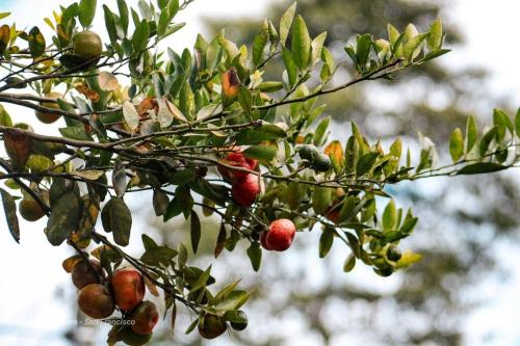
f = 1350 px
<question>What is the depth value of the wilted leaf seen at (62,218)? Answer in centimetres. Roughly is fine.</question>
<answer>around 115 cm</answer>
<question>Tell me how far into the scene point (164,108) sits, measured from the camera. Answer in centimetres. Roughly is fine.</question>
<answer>around 111 cm</answer>
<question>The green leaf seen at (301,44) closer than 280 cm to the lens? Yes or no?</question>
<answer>yes</answer>
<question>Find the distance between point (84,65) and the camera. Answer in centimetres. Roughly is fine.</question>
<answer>around 118 cm</answer>
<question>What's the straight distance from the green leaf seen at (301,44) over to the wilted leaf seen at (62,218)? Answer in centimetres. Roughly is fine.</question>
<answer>around 25 cm</answer>
